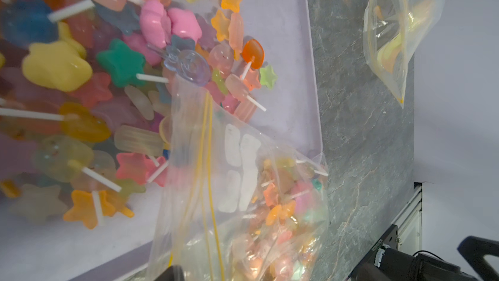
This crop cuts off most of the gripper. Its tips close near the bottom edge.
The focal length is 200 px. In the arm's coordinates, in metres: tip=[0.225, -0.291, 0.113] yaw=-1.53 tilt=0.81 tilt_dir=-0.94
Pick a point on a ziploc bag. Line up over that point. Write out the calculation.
Ziploc bag: at (243, 220)
Going straight down, the gripper lands at: (193, 225)
Error right in the image ~ 0.040 m
Error up in the image ~ -0.002 m
Image right, in the arm's axes = (cos(yaw), sin(yaw)) = (cos(-1.53), sin(-1.53)) = (0.041, -0.999)
Image up, in the arm's axes = (-sin(yaw), cos(yaw)) = (0.999, 0.041)
Move = error right * image right + error up * image up = 0.040 * (0.041, -0.999) + (-0.002) * (0.999, 0.041) = (0.000, -0.040) m
Goal = tip + move = (0.225, -0.291) + (0.000, -0.040) = (0.225, -0.331) m
Distance to move = sqrt(0.000**2 + (-0.040)**2) = 0.040 m
Lined up to begin with (within 0.02 m)? 0.040 >= 0.02, so no
